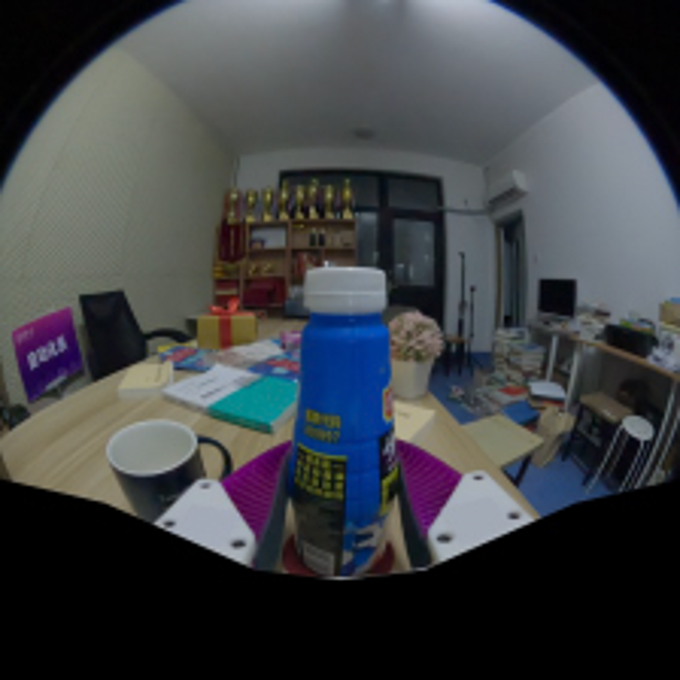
- Does the spot at pixel <465, 153> lie beyond 500 cm of the camera?
= No
- Distance to the spot at pixel <399, 365> exceeds distance to the spot at pixel <250, 447> by how much? Use cm. Number only.
= 17
- Work out how far the spot at pixel <493, 380> is from the camera's viewpoint. Use cm. Number only.
= 201
- From the viewpoint of this shot, is the spot at pixel <377, 217> under 500 cm away?
= Yes
